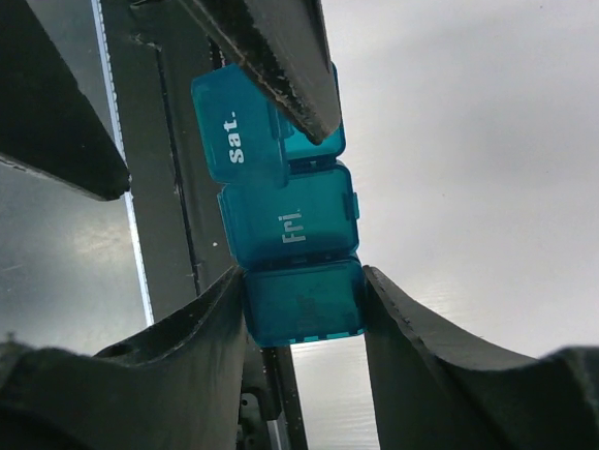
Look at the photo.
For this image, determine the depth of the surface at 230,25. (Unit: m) 0.062 m
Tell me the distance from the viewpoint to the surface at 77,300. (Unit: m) 0.464 m
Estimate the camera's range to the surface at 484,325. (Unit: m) 0.346 m
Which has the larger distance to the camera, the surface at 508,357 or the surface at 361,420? the surface at 361,420
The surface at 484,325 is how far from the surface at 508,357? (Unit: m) 0.311 m
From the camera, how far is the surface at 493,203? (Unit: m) 0.341 m
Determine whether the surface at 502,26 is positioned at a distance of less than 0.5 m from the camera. yep
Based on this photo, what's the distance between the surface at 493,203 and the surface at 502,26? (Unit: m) 0.149 m
